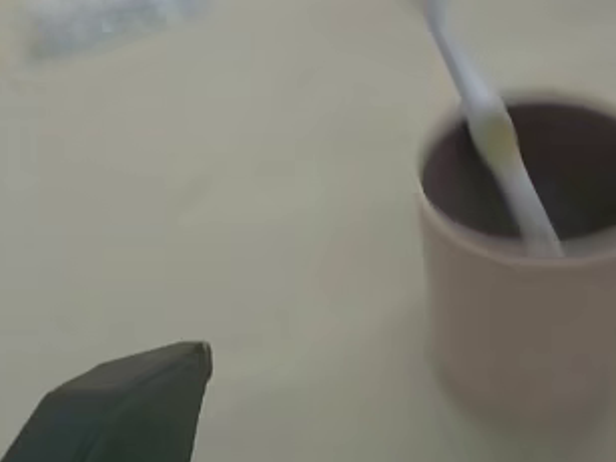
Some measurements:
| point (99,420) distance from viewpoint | 0.07 metres |
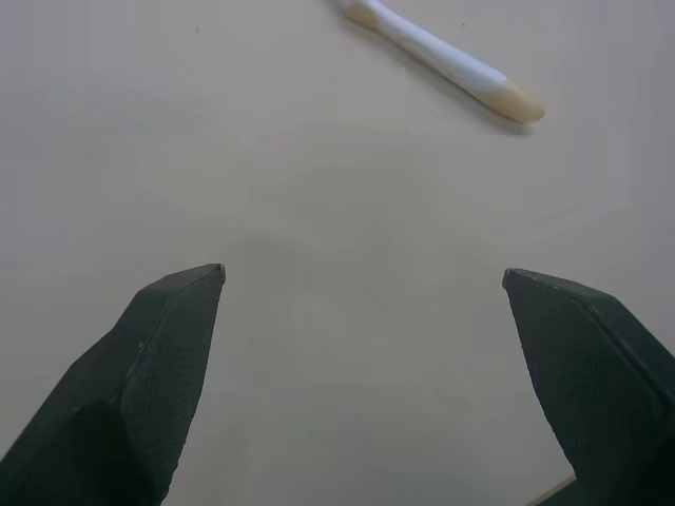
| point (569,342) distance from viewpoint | 0.07 metres |
